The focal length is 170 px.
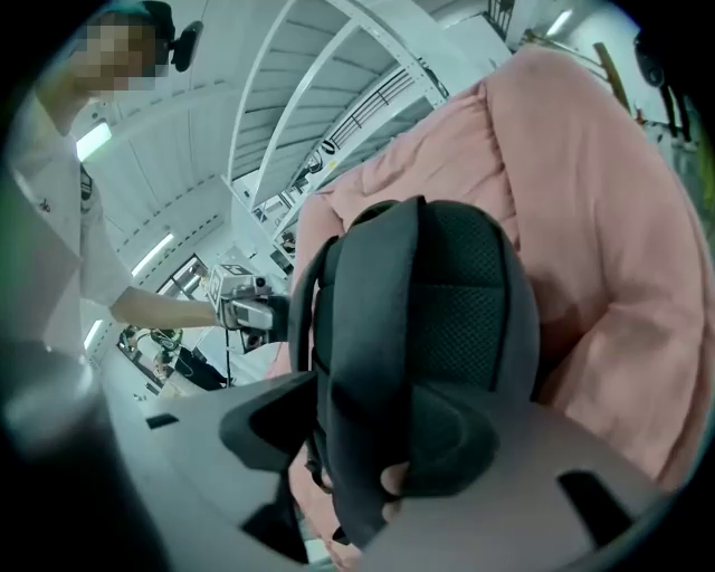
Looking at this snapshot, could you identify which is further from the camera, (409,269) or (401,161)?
(401,161)

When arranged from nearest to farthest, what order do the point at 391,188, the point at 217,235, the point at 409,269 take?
the point at 409,269 → the point at 391,188 → the point at 217,235

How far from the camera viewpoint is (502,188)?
0.525 feet

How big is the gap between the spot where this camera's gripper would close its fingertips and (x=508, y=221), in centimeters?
24.7

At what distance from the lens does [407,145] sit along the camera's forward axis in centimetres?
22.1

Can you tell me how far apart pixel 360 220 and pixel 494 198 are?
18.4cm

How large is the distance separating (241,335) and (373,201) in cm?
34.6

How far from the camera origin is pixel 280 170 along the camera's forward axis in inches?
51.33

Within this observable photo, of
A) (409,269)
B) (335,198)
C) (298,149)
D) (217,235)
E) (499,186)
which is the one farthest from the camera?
(217,235)

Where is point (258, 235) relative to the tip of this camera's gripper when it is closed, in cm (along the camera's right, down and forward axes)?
(-300.2, -164.2, 436.8)

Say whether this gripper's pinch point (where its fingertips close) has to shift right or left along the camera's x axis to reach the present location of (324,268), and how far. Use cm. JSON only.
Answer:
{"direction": "left", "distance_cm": 3.9}

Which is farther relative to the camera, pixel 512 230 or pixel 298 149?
pixel 298 149

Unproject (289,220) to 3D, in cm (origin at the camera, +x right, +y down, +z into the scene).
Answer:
(-64.6, -62.9, 143.8)

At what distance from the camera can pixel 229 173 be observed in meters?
1.305

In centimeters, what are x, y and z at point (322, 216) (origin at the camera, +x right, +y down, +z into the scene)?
(-10.0, -19.5, 42.8)

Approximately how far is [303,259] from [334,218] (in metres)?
0.137

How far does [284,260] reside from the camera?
15.571ft

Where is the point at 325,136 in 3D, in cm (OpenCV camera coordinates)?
(-30.6, -137.1, 120.6)

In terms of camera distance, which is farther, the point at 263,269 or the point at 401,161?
the point at 263,269

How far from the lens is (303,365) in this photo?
0.681 feet

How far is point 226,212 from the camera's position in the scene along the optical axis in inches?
141.57

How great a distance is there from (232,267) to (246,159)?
188.4 centimetres

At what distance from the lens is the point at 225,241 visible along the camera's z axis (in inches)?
148.75

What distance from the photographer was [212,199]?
2.816 metres

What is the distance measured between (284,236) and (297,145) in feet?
14.626

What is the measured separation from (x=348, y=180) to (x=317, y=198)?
0.139m
